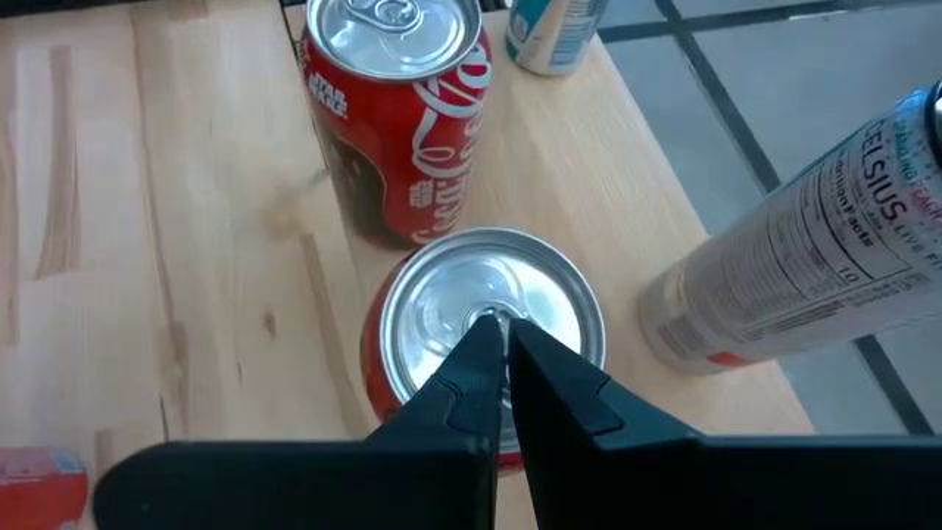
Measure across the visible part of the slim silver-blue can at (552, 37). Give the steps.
True span ≈ 5.0 cm
Edges: (507, 37), (590, 37)
Span in pixels = 590 - 507 = 83 px
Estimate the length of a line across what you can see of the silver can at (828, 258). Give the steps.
True span ≈ 4.9 cm
Edges: (779, 191), (880, 329)
Span in pixels = √((880 - 779)² + (329 - 191)²) = 171 px
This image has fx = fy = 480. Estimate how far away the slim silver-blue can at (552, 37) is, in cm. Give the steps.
Depth = focal length × true span / span in pixels = 480 × 5.0 / 83 = 28.9 cm
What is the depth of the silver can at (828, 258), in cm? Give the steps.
Depth = focal length × true span / span in pixels = 480 × 4.9 / 171 = 13.8 cm
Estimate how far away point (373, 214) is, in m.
0.207
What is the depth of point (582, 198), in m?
0.274
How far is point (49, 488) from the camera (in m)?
0.282
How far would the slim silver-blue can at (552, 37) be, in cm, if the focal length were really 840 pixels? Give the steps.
Depth = focal length × true span / span in pixels = 840 × 5.0 / 83 = 50.6 cm
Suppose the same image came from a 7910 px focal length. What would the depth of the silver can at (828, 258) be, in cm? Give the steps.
Depth = focal length × true span / span in pixels = 7910 × 4.9 / 171 = 226.7 cm
